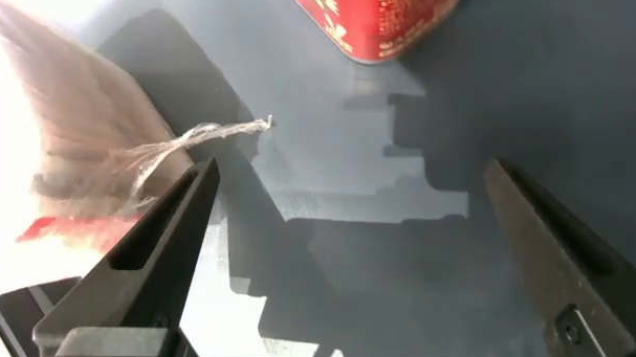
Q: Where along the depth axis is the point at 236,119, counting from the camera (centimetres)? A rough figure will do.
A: 14 centimetres.
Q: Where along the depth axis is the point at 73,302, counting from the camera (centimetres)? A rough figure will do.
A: 7 centimetres.
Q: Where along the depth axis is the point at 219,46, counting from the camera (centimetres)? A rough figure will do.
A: 15 centimetres.
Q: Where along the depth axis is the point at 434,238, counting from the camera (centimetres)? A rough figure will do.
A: 12 centimetres.
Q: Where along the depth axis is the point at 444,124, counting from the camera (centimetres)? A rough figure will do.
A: 13 centimetres.
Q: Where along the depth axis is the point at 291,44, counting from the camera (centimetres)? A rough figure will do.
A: 14 centimetres.
